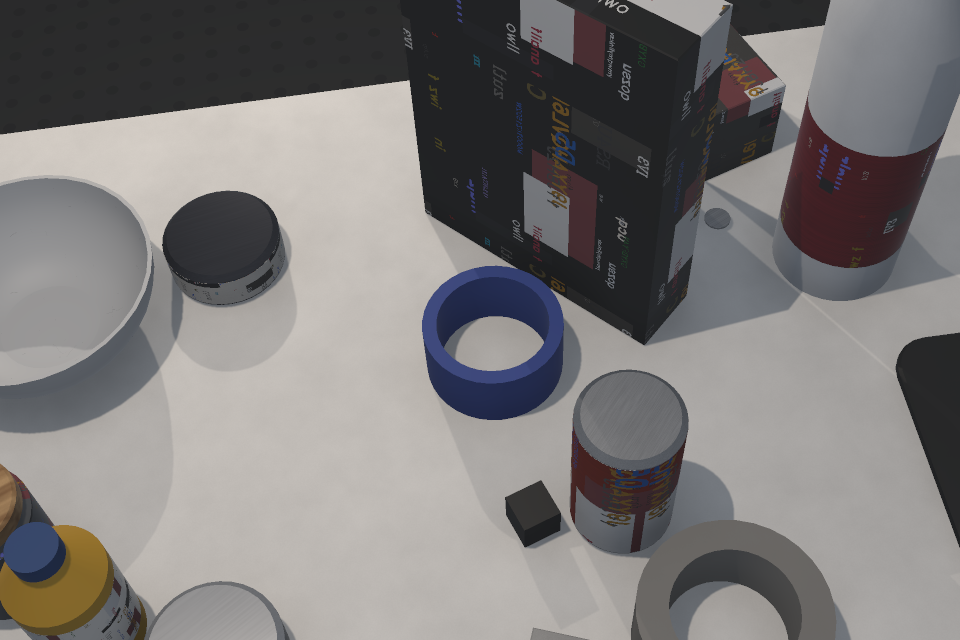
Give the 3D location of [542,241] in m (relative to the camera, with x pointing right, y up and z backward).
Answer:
(0.043, 0.055, -0.896)

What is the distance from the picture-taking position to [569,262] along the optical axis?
0.89 metres

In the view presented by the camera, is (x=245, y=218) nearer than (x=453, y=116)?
No

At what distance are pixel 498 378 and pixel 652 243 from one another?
132mm

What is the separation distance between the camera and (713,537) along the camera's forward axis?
2.526 feet

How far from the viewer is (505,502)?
2.692 feet

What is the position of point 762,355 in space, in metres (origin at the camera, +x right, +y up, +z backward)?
(0.197, -0.025, -0.897)

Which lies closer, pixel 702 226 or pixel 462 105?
pixel 462 105

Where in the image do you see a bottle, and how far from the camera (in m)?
[67,586], 0.711 m

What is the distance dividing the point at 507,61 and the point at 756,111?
253 millimetres

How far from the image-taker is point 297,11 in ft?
7.18

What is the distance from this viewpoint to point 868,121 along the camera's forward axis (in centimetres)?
77.1

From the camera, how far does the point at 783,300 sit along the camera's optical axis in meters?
0.92

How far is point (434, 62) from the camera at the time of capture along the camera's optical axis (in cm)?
82.8

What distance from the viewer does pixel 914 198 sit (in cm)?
84.1

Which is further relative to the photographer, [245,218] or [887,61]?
[245,218]

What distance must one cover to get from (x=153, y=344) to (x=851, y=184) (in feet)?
1.61

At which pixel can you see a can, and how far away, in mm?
(224,247), 925 mm

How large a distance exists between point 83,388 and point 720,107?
0.49 metres
